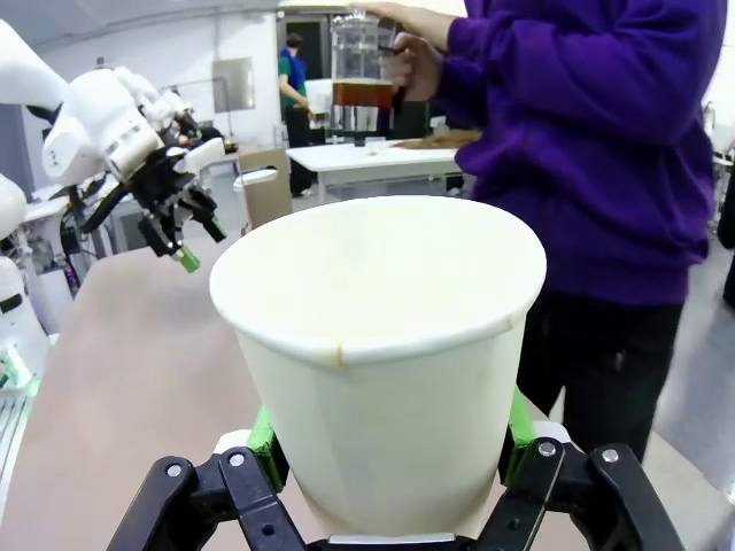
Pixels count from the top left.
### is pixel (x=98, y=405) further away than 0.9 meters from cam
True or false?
false

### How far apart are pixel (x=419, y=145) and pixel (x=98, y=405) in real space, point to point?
1.98 meters

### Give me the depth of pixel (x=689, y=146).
0.36 meters

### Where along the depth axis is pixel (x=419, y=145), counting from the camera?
2.09 meters

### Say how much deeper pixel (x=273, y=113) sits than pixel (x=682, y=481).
4.97 meters

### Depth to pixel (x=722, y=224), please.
1.98 meters

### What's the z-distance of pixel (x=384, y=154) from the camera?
1.90 meters

